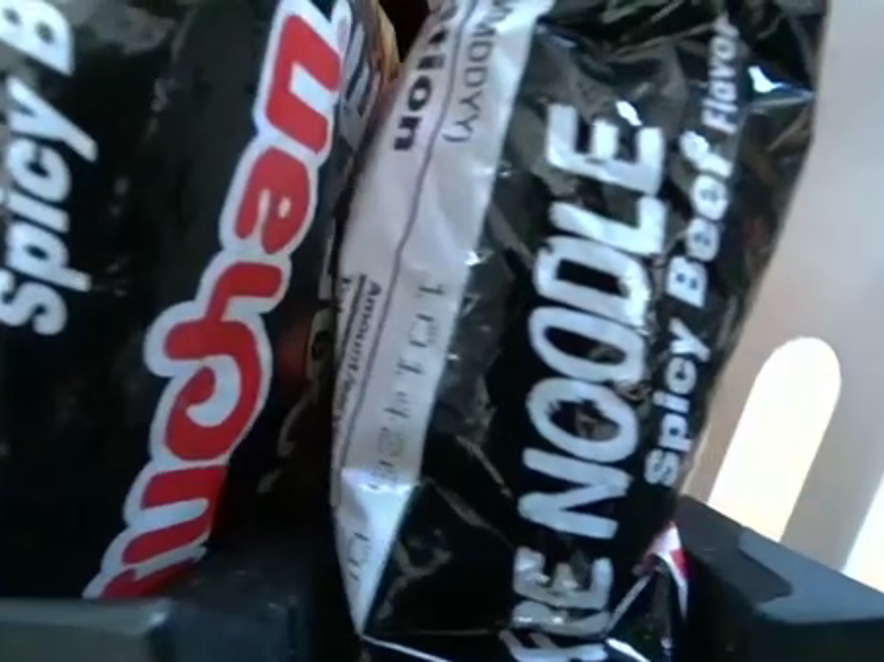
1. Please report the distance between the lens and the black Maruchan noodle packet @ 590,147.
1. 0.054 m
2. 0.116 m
1
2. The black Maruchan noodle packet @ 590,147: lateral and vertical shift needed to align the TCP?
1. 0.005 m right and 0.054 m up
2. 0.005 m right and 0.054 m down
1
